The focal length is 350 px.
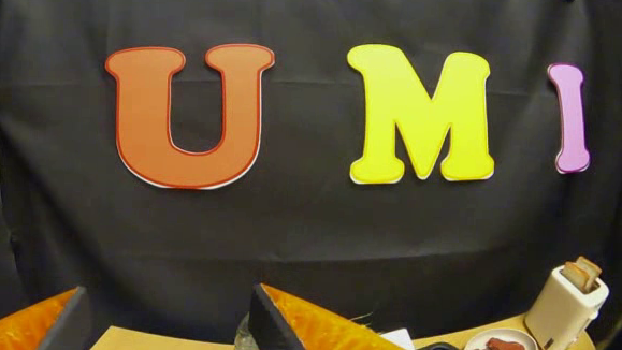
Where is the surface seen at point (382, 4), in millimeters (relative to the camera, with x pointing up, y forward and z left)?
(356, 585, -169)

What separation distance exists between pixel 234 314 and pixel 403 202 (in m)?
0.40

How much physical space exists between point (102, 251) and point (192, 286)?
18.9cm

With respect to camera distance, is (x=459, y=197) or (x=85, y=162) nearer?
(x=85, y=162)

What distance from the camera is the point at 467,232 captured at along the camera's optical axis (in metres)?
0.68

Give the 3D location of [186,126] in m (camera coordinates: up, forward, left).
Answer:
(0.095, 0.551, 0.211)

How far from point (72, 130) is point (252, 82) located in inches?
13.59

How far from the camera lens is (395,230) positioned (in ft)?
2.14

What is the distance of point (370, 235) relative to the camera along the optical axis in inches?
25.35

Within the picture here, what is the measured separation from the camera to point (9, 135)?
0.46 meters

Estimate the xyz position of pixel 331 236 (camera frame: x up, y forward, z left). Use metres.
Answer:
(-0.127, 0.630, -0.043)

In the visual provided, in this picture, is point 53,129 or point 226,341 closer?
point 53,129

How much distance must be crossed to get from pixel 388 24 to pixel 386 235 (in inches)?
17.57

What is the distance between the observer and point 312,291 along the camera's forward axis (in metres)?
0.64

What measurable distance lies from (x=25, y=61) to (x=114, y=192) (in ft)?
1.15

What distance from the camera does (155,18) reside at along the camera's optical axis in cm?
51.2

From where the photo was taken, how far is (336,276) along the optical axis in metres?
0.64

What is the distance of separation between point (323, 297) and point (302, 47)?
1.737ft

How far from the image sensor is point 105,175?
20.70 inches

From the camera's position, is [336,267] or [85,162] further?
[336,267]

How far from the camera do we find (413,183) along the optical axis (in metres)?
0.65
